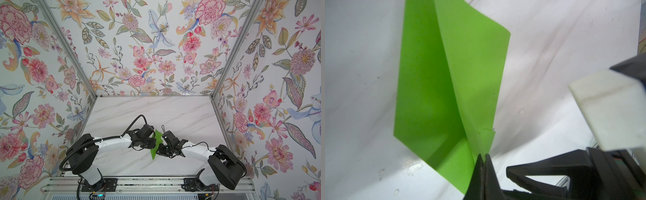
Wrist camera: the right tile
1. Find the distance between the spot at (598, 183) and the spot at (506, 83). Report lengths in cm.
11.1 cm
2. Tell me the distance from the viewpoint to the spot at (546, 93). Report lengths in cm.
17.3 cm
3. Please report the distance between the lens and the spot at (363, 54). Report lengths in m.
0.080 m
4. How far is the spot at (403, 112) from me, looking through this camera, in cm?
9.6 cm
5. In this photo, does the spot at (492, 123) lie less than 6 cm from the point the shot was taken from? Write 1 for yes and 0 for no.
0
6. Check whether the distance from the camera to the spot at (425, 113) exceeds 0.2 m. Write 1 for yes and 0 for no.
0
